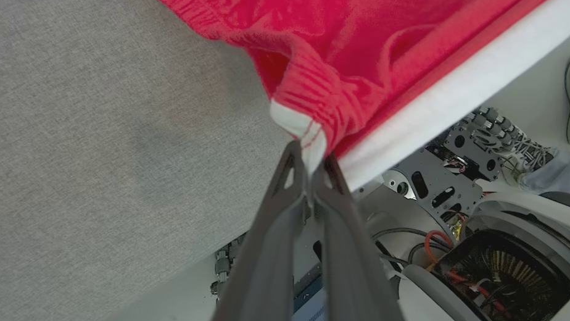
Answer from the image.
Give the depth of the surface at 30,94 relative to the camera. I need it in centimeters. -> About 19.1 centimeters.
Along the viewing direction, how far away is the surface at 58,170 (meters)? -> Looks like 0.213 meters.
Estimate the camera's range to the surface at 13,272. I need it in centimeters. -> Roughly 23.1 centimeters from the viewpoint.
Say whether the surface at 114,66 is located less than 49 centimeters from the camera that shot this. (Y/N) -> Y
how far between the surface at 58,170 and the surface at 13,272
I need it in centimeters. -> Somewhere around 9.1 centimeters.
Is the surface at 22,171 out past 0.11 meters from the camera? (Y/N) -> Y
